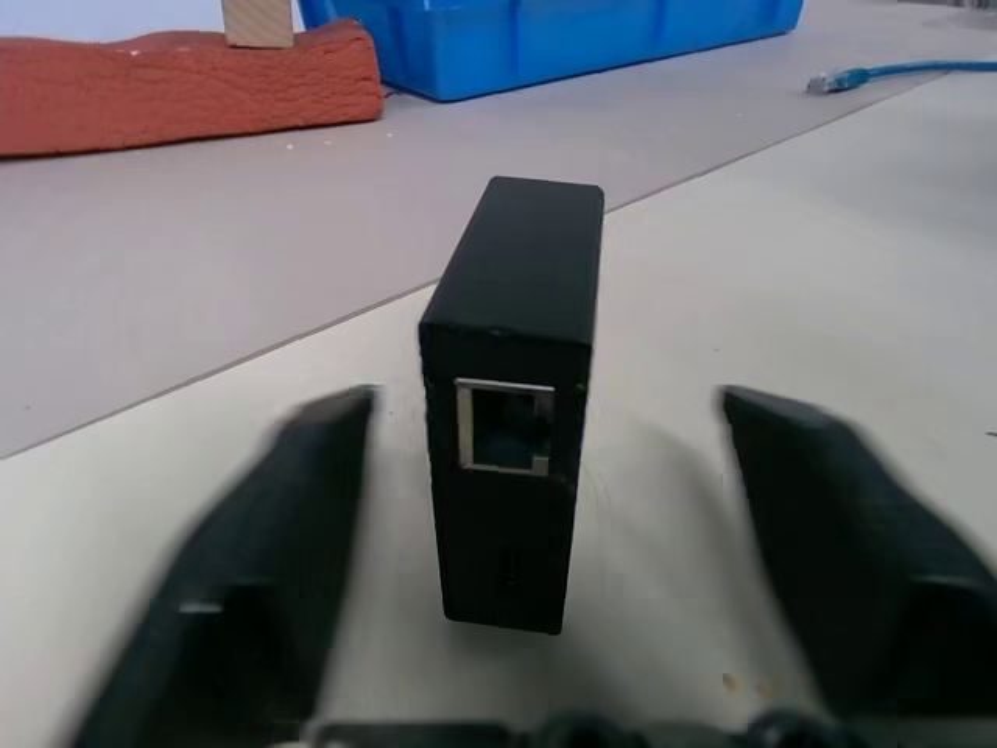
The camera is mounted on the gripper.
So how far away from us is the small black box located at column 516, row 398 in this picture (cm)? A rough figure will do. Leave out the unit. 7
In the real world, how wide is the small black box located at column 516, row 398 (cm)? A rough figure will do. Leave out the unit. 2
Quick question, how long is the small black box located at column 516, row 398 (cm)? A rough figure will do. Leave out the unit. 7
